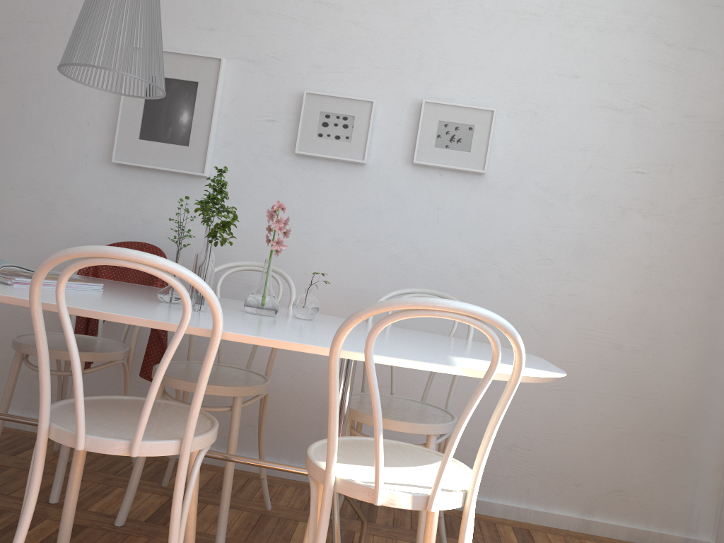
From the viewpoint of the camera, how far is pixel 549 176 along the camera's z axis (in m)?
2.67

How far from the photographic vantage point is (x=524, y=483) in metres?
2.69

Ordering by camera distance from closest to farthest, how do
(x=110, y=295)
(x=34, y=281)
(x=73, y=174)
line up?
(x=34, y=281) → (x=110, y=295) → (x=73, y=174)

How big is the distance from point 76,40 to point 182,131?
1.06 m

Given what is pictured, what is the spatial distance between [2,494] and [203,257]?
116cm

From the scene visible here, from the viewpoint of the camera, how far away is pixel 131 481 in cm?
207

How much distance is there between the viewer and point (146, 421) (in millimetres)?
1313

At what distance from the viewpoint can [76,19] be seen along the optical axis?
2832 mm

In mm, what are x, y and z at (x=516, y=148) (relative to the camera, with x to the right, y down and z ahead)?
(662, -572, 2685)

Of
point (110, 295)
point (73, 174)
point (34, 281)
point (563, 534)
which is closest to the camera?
point (34, 281)

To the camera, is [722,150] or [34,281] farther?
[722,150]

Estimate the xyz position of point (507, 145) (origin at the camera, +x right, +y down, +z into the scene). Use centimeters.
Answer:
(62, -59, 269)

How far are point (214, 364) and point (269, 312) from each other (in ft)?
2.09

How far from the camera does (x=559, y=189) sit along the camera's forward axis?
267cm

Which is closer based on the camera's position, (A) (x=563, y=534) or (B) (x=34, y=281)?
(B) (x=34, y=281)

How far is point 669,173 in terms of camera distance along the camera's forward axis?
264cm

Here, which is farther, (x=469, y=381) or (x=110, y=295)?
(x=469, y=381)

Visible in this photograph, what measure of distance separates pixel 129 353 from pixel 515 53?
2.02 metres

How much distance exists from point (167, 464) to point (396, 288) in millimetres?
1242

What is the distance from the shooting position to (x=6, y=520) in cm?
197

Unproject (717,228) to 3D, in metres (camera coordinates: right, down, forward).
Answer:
(1.49, -0.23, 2.62)

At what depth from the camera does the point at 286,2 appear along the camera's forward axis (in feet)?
9.05

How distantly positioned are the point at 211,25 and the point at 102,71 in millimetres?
536
